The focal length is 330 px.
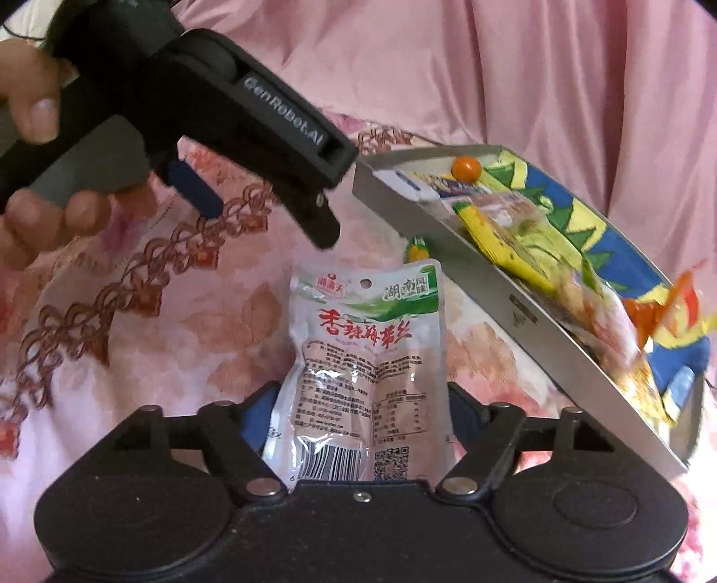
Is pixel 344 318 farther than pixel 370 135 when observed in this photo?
No

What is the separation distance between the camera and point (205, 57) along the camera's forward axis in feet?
0.244

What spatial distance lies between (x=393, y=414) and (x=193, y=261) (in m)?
0.164

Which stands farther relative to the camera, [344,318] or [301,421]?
[344,318]

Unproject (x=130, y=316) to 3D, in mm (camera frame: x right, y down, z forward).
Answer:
(-136, 4, 163)

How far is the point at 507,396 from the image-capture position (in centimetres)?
18.4

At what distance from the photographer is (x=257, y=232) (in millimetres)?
233

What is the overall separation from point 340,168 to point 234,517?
4.10 inches

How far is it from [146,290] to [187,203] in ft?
0.300

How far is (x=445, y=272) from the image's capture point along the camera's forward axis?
0.241 meters

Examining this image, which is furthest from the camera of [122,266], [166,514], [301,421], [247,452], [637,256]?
[637,256]

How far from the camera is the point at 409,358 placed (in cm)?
14.2

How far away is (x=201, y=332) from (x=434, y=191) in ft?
0.648

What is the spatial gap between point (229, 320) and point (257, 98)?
0.128m

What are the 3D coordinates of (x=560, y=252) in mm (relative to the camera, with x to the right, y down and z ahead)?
(207, -60, 304)

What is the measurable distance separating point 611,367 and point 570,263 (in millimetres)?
169

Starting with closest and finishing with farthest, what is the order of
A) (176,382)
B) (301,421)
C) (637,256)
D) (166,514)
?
(166,514) < (301,421) < (176,382) < (637,256)

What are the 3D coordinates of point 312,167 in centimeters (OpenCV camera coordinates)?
(-1.7, -4.7, 10.4)

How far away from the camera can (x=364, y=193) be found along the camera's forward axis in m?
0.277

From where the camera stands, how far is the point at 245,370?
0.542 ft

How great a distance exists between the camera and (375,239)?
0.252m

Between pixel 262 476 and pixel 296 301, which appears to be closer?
pixel 262 476

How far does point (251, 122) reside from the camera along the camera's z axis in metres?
0.093
